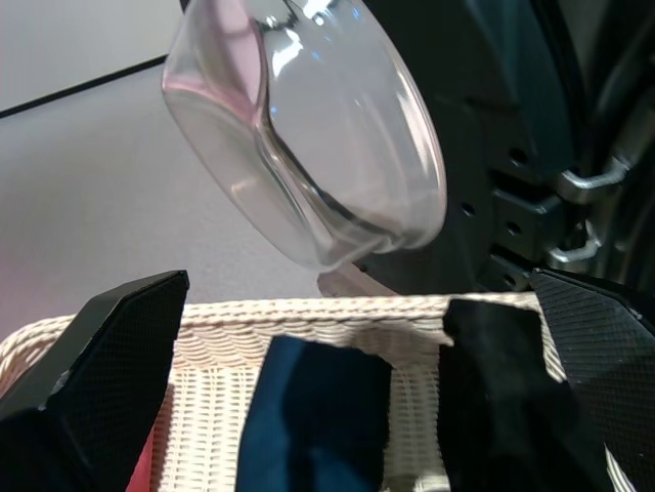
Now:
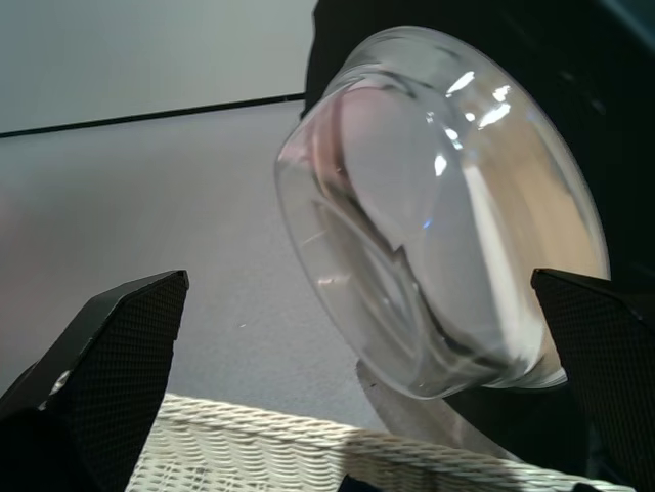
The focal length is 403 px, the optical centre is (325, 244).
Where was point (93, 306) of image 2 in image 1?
on the gripper
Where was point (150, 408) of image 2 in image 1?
on the gripper
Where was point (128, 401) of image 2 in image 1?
on the gripper
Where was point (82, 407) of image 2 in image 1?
on the gripper
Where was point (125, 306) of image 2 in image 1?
on the gripper
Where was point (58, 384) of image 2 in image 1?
on the gripper
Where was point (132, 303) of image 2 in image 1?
on the gripper
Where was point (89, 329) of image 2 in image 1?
on the gripper
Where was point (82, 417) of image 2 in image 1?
on the gripper
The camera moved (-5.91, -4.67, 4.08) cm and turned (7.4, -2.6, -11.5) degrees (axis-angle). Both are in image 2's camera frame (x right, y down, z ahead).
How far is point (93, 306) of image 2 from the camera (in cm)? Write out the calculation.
Same point in image 1: it moves with the camera, so can't triangulate
Depth ≈ 7.7 cm
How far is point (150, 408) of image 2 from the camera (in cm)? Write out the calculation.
Same point in image 1: it moves with the camera, so can't triangulate
Depth ≈ 8.4 cm
